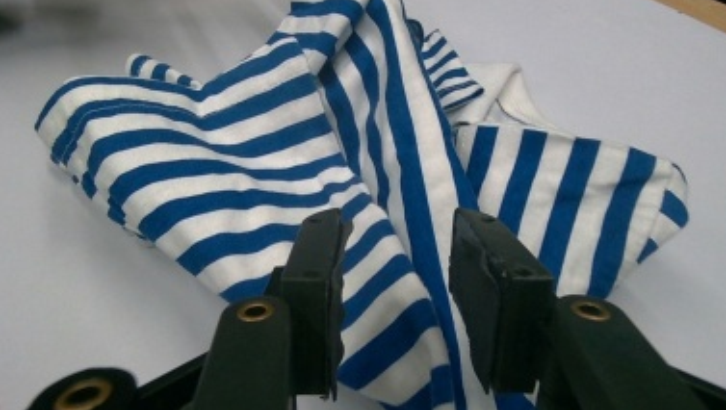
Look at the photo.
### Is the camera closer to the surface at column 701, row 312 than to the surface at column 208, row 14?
yes

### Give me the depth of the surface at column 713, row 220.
~7.9 inches

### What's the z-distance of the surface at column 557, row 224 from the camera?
~6.6 inches

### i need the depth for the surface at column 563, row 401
~2.7 inches

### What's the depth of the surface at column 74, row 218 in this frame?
~8.0 inches

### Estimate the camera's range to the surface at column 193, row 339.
~6.5 inches

